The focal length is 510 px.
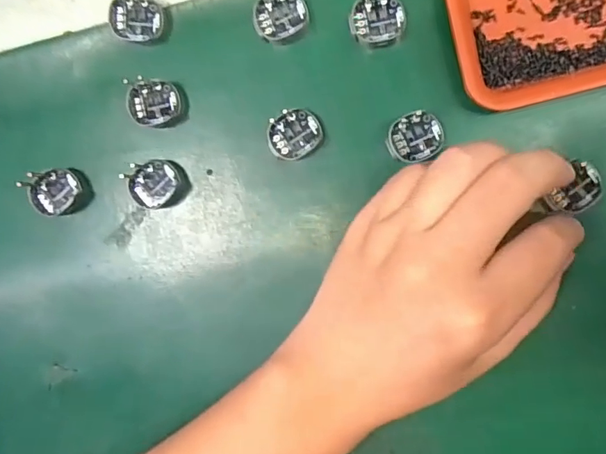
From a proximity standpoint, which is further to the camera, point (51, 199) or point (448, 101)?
point (51, 199)

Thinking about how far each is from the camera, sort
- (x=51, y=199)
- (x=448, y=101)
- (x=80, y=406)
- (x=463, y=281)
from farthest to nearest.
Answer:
1. (x=80, y=406)
2. (x=51, y=199)
3. (x=448, y=101)
4. (x=463, y=281)

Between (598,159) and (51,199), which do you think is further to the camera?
(51,199)

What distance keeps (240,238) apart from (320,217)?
1.85 inches

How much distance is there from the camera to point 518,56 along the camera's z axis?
0.251 meters

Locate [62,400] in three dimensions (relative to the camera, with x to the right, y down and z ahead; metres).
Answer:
(-0.148, 0.107, 0.326)

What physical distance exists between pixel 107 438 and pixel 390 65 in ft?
0.929

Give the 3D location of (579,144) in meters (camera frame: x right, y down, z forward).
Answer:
(0.144, -0.043, 0.258)

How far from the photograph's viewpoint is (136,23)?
277mm

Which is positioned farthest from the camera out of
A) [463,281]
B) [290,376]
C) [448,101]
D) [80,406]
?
[80,406]

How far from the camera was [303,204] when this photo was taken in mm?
281

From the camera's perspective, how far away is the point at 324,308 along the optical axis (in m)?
0.235

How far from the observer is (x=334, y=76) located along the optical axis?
0.275 metres

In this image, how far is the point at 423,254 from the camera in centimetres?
19.5

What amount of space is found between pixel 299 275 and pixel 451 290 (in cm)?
10.9

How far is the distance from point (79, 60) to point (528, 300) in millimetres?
270

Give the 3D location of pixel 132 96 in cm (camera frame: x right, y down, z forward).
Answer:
(-9.3, -7.1, 28.2)

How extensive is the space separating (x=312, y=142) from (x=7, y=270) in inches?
8.08

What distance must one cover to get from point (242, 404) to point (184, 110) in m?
0.158

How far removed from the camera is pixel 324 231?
277mm

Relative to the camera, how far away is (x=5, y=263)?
31.9 cm

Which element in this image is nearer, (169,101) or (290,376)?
(290,376)

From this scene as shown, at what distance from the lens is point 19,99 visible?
308 mm
